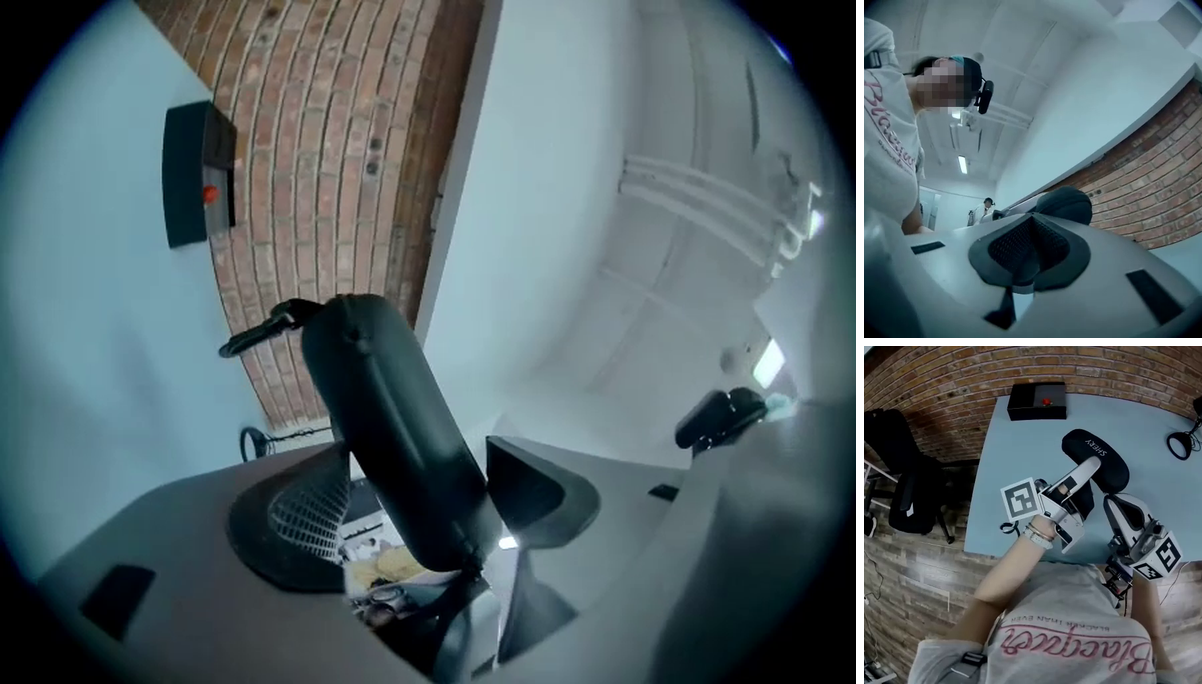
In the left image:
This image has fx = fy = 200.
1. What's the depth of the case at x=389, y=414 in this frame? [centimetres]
about 8.8 centimetres
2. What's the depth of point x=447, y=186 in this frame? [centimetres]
about 55.9 centimetres
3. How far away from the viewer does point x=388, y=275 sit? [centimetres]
about 69.7 centimetres
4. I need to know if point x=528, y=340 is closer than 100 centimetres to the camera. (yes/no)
no
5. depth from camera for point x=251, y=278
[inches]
about 18.2 inches
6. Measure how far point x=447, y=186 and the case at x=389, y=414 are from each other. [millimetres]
about 717 millimetres
